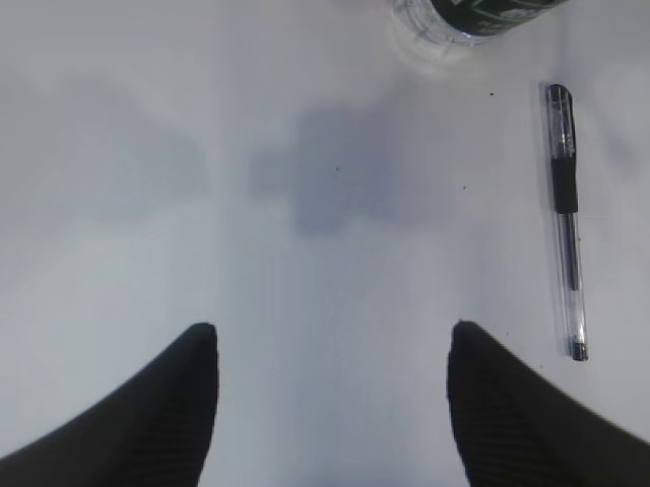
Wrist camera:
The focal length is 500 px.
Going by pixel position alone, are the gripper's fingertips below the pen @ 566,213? yes
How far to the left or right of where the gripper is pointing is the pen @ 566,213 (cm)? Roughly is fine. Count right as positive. 13
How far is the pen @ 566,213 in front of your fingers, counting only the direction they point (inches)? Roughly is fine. 6
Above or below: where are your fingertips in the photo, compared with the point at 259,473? above
